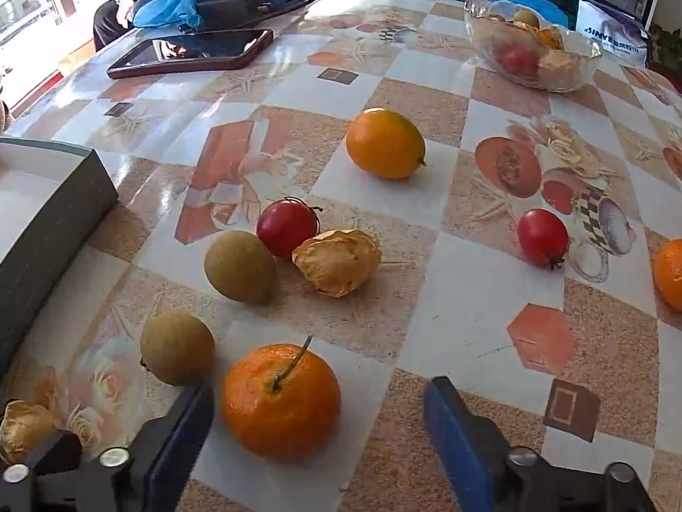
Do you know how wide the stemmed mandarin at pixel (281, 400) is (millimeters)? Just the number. 35
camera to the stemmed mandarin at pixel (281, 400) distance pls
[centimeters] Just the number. 9.3
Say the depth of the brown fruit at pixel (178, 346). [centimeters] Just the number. 11.3
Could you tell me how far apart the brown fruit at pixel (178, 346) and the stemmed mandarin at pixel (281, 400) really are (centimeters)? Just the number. 4.2
